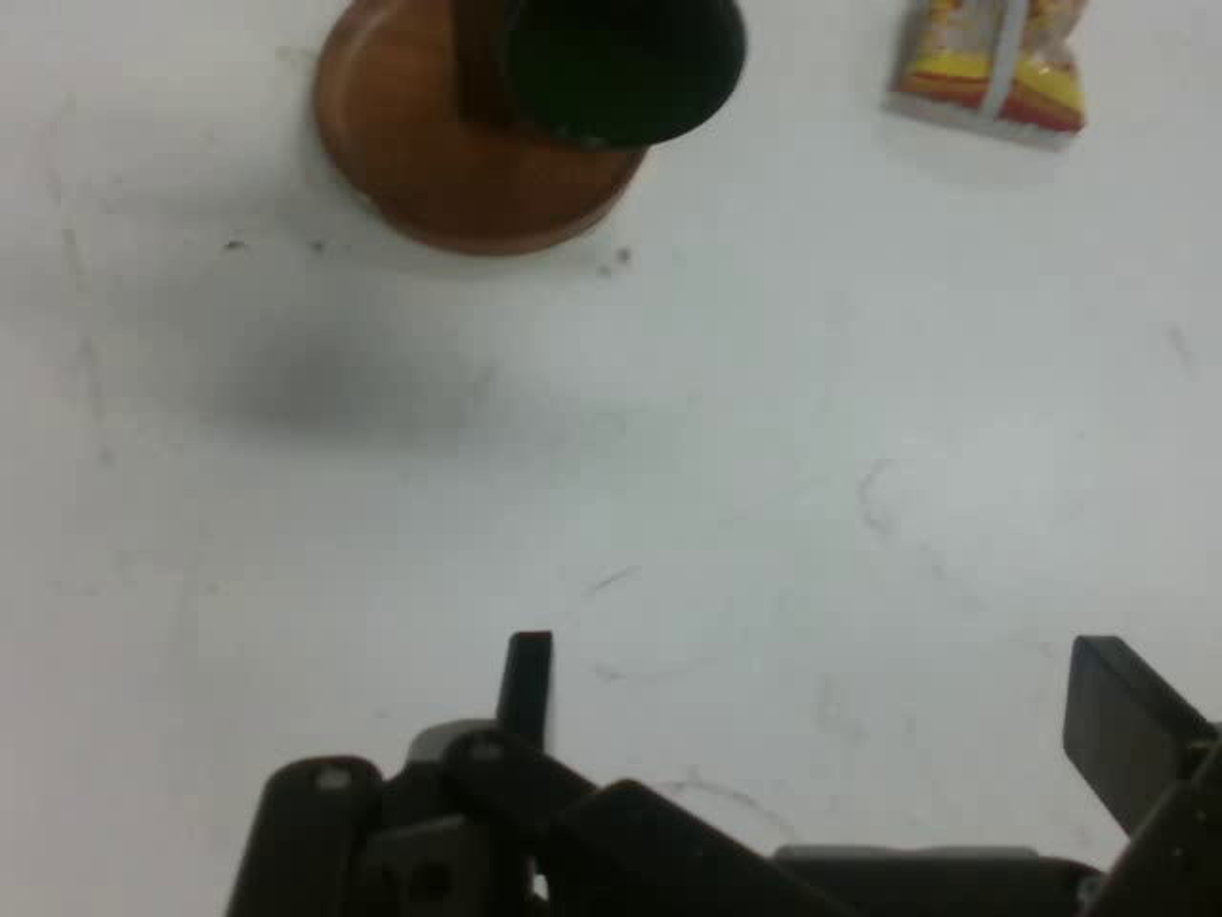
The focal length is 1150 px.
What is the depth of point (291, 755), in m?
0.43
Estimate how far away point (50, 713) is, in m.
0.43
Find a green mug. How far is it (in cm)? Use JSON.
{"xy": [613, 65], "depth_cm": 42.2}
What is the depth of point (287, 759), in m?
0.43
